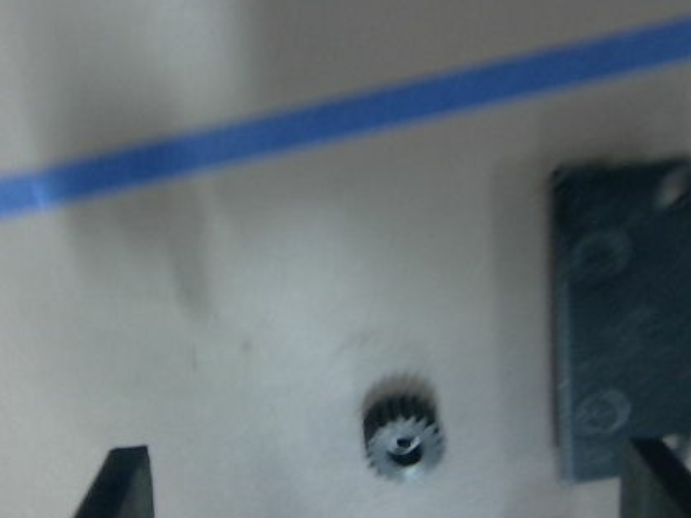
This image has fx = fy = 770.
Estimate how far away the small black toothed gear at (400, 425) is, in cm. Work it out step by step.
Real size ≈ 2.2 cm
Edge pixels: (395, 396), (411, 479)
Apparent size = √((411 − 395)² + (479 − 396)²) = 85 px
Depth = focal length × real size / apparent size = 770 × 2.2 / 85 = 19.9 cm
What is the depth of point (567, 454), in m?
0.208
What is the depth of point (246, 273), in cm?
19.7
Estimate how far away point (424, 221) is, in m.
0.194
